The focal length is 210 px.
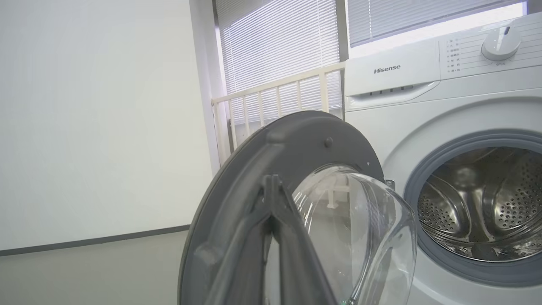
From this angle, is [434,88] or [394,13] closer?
[434,88]

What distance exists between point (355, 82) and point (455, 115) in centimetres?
21.3

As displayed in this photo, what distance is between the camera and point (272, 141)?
0.779ft

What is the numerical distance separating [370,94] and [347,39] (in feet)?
2.594

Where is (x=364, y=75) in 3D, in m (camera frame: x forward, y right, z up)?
(0.493, 0.224, 0.173)

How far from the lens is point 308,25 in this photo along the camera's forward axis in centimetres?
121.6

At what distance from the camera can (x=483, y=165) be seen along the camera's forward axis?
0.622m

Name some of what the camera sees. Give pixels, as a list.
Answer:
- white railing (324, 91)

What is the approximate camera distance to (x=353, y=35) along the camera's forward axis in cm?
109.3

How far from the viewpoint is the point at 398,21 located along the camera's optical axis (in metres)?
0.966

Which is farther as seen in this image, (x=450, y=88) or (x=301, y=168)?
(x=450, y=88)

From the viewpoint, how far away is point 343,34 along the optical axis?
1114 millimetres

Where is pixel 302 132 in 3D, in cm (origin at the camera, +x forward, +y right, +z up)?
(26.0, 3.9, 1.9)

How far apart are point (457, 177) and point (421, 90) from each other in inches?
18.51

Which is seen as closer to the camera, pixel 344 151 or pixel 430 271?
pixel 344 151

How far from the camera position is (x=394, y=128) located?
0.461 metres

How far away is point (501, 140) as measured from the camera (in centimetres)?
36.8

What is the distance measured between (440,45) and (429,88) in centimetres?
8.7
